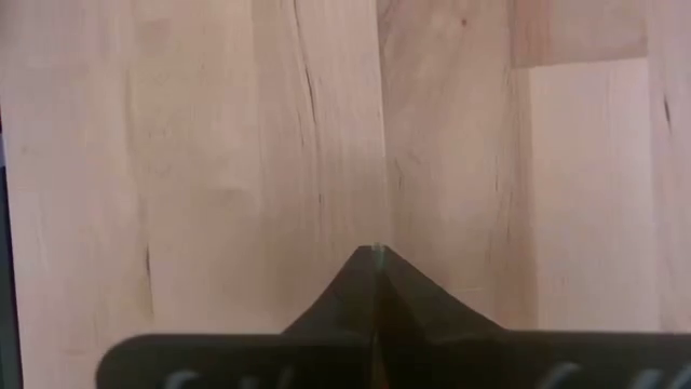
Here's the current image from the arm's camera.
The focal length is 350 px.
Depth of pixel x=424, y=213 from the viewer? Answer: approx. 12.5 centimeters
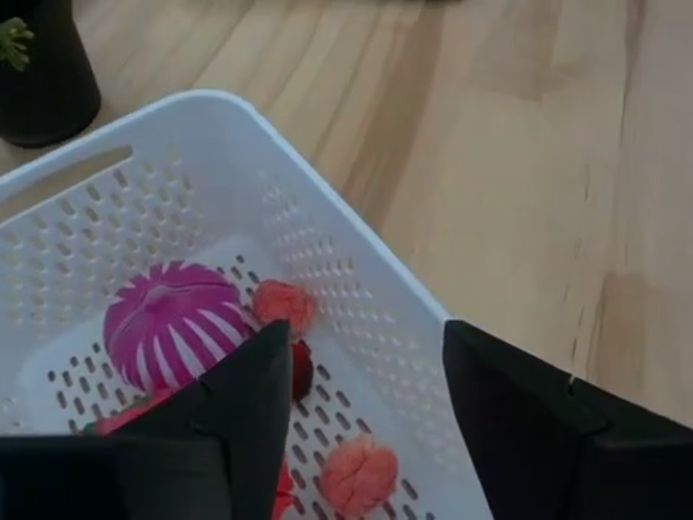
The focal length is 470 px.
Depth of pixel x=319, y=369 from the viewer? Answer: approx. 20.4 centimeters
